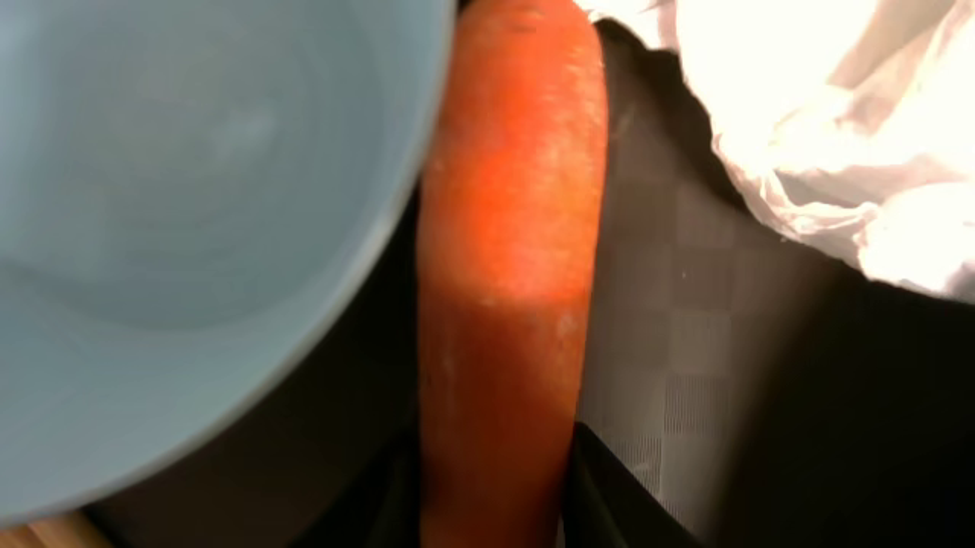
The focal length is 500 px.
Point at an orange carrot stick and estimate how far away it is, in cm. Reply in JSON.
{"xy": [511, 261], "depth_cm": 7.2}
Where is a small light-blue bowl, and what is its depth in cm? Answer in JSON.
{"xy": [168, 213], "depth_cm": 9.9}
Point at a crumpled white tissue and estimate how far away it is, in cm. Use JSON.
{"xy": [824, 124], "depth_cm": 8.1}
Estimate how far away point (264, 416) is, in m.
0.099
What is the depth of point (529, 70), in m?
0.072
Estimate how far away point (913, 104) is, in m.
0.077
